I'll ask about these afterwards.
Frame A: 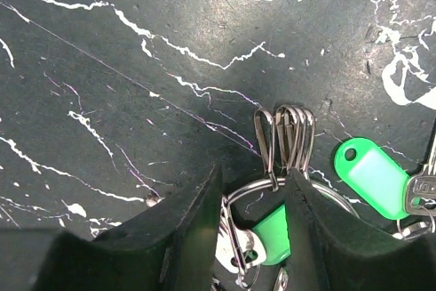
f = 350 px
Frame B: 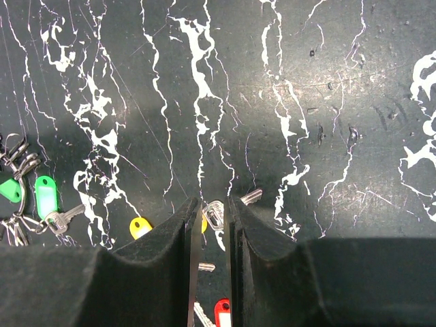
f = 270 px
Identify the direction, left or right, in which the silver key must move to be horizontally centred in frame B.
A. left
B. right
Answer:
B
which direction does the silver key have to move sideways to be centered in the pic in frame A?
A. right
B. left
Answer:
B
